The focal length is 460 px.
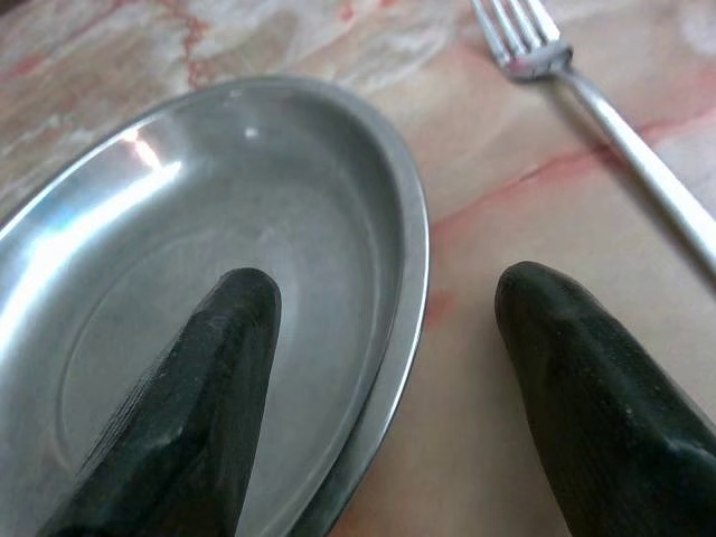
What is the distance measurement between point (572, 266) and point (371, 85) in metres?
0.124

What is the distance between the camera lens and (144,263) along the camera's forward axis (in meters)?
0.184

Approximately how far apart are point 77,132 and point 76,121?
1.9 cm

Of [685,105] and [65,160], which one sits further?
[65,160]

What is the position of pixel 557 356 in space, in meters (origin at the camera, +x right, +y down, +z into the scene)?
(0.031, 0.014, 0.070)

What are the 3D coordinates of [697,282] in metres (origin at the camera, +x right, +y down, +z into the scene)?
(0.077, 0.003, 0.103)

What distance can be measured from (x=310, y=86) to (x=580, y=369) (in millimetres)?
129

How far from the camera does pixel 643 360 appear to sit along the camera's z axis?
6.5 centimetres

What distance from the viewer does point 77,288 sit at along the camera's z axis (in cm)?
18.9

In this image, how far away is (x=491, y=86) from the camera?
16.9 cm

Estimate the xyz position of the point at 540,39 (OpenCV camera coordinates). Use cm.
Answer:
(6.7, -8.5, 16.7)

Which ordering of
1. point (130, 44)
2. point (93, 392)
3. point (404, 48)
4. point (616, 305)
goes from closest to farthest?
point (616, 305)
point (93, 392)
point (404, 48)
point (130, 44)

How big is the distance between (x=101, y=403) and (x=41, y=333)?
53mm

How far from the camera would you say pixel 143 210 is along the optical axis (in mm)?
193

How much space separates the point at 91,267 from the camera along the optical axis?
0.192 m

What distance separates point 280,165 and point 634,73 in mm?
125

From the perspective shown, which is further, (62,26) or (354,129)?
(62,26)

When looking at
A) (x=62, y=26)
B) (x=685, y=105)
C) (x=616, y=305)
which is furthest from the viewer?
(x=62, y=26)

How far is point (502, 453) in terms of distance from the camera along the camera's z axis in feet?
0.322

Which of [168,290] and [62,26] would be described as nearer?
[168,290]

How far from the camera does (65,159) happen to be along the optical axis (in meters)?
0.282

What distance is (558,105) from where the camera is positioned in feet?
0.491
